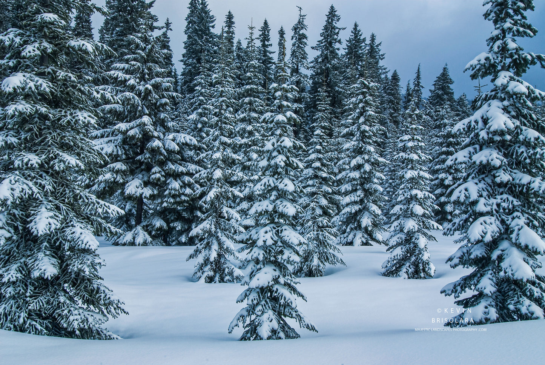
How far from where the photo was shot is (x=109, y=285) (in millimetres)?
13812

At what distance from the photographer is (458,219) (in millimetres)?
8938

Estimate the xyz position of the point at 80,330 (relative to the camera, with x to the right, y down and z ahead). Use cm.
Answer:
(-509, 394, 803)

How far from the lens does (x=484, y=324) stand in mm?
7465

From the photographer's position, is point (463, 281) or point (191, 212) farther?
point (191, 212)

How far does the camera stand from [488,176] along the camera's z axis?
330 inches

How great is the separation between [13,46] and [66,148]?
2972 mm

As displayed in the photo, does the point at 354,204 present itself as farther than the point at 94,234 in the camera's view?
Yes

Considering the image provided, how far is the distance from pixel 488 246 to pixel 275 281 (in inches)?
237

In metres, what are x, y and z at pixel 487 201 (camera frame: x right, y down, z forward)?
(5.67, 0.51, 7.98)

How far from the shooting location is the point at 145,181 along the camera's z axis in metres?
21.9

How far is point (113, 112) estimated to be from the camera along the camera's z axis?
72.5 ft

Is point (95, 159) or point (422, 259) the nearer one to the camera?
point (95, 159)

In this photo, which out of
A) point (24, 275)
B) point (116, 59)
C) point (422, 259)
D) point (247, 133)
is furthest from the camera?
point (116, 59)

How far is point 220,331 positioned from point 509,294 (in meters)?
8.98

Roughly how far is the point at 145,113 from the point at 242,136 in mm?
8769

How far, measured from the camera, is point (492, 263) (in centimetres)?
827

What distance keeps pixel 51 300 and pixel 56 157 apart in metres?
3.80

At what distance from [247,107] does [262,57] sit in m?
25.7

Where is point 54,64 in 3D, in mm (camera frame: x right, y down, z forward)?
(-6512, -3520, 9016)

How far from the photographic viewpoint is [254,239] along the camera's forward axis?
935 cm

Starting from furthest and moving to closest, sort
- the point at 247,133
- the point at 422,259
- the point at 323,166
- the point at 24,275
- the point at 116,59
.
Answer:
the point at 116,59 → the point at 247,133 → the point at 323,166 → the point at 422,259 → the point at 24,275

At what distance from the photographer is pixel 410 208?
17.0 meters
